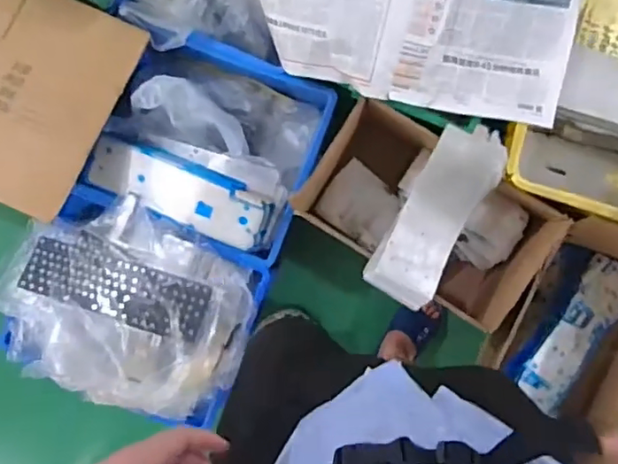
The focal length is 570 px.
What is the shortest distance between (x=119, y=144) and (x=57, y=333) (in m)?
0.442

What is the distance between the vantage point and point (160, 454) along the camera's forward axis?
43.6 centimetres

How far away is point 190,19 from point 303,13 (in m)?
0.302

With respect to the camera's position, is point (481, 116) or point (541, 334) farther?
point (541, 334)

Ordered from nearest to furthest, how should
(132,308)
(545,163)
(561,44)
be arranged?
(561,44), (132,308), (545,163)

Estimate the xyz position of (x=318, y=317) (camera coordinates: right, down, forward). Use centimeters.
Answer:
(2.4, 22.4, 149.1)

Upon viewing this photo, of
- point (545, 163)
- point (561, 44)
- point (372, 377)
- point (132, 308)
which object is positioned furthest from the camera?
point (545, 163)

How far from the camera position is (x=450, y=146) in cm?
112.0

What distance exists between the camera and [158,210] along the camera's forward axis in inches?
49.54

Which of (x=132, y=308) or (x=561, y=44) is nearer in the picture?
(x=561, y=44)

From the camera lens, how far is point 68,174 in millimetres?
1262

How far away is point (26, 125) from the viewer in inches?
49.13

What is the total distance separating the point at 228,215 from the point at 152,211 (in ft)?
0.570

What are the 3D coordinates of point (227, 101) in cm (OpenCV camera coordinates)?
(-19.9, -32.1, 139.8)

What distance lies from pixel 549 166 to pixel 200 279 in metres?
0.835

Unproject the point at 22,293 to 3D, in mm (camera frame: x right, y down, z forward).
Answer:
(-625, 134, 1241)

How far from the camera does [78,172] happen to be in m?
1.272

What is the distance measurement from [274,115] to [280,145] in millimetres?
82

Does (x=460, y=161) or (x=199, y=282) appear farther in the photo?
(x=199, y=282)

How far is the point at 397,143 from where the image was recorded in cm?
146.4

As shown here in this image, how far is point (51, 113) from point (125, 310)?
18.41 inches

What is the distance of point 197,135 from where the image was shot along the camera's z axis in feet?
4.190

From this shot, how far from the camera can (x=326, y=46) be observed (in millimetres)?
1171
